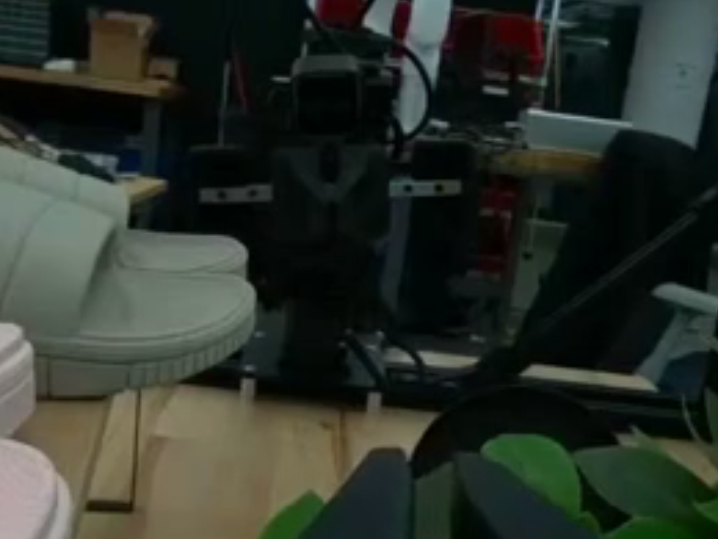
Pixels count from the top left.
> Camera-to-pixel column 462, row 498 range?
Approximately 0.09 m
> Camera-to-pixel column 197, row 465 range?
Approximately 0.61 m
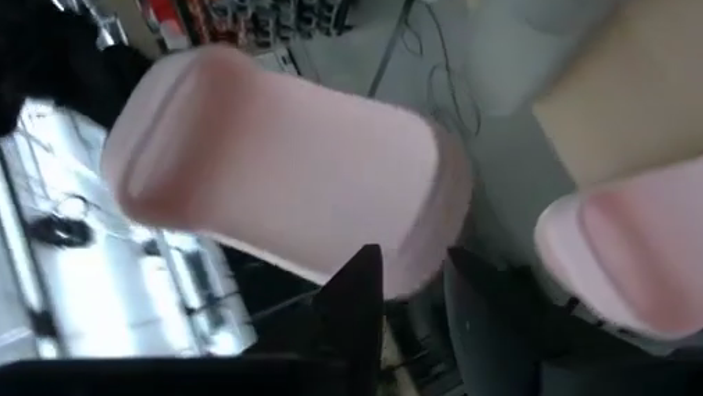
> Camera-to-pixel column 652, row 121 range?
Approximately 0.26 m
> Camera-to-pixel column 596, row 209 range?
Approximately 0.28 m
